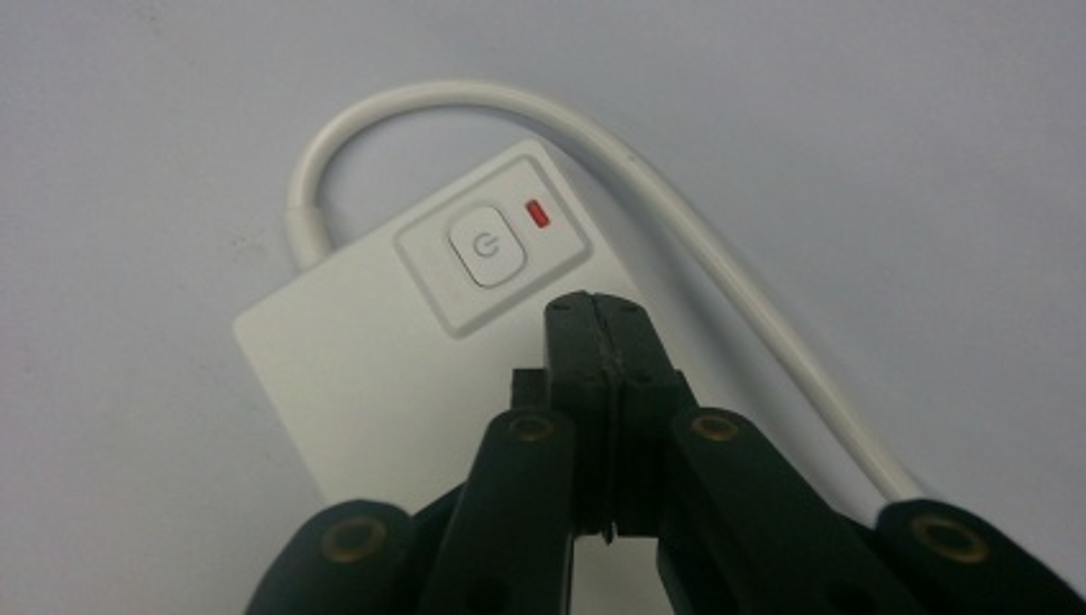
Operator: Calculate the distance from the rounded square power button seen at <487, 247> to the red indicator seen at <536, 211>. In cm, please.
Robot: 1.4cm
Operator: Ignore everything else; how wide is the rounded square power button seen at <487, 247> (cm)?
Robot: 1.2cm
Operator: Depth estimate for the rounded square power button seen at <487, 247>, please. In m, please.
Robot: 0.126m
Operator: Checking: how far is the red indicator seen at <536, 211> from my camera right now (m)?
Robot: 0.128m
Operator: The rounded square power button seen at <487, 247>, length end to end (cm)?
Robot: 1.8cm
